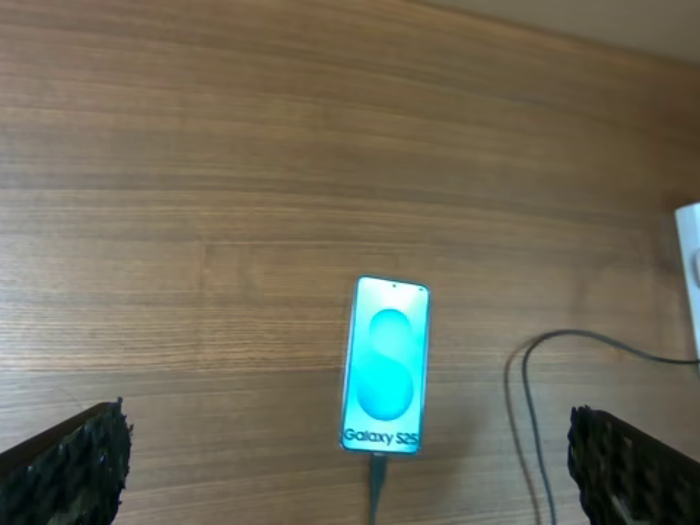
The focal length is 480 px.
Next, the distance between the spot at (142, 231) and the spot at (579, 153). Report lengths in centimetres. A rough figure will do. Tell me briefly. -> distance from the spot at (142, 231) to the spot at (579, 153) is roughly 46 cm
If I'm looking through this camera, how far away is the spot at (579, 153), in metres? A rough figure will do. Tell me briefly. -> In this image, the depth of the spot at (579, 153) is roughly 0.53 m.
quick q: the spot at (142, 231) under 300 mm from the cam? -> no
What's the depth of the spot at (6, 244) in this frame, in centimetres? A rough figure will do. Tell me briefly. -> From the lens, the spot at (6, 244) is about 35 cm away.
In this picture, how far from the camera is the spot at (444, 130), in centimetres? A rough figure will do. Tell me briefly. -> From where the picture was taken, the spot at (444, 130) is about 49 cm away.
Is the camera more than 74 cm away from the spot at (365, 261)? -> no
